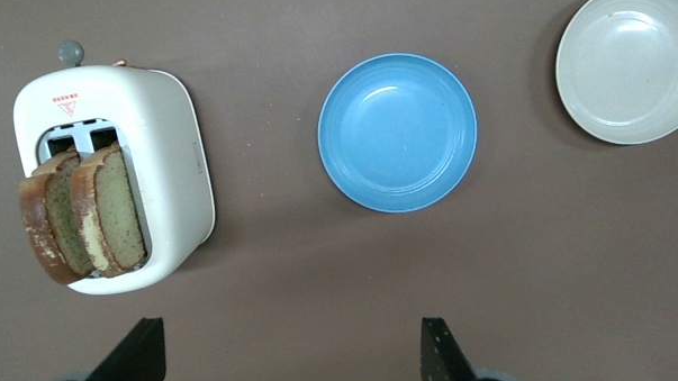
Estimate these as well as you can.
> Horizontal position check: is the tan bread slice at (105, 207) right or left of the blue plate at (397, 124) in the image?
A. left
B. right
A
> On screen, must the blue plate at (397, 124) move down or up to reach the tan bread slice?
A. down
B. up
A
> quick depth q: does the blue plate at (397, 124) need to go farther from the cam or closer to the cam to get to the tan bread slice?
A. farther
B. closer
B
